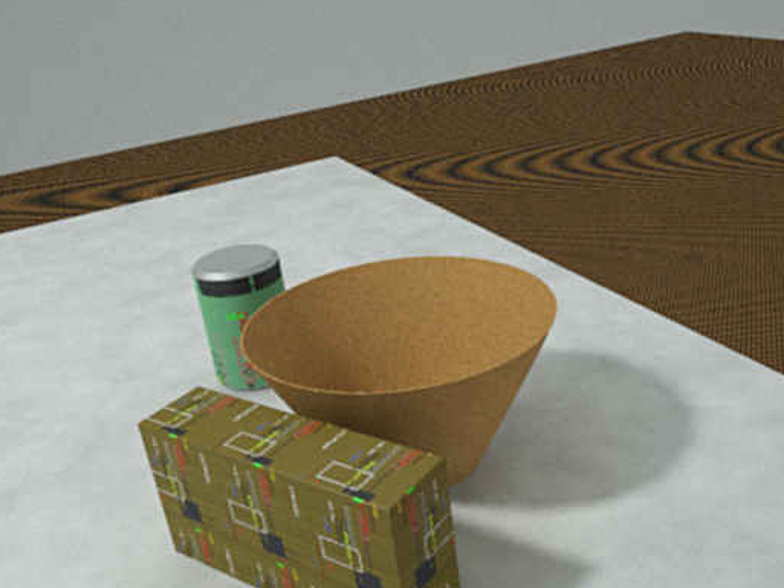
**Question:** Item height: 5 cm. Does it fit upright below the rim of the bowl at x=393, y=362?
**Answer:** Yes

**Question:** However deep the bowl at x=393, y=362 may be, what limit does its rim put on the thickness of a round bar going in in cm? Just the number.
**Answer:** 21

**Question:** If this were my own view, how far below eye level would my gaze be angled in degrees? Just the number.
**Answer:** 23

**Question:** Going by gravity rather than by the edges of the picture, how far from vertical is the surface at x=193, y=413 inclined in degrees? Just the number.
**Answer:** 90

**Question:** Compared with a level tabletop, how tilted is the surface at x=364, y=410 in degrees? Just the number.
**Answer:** 65

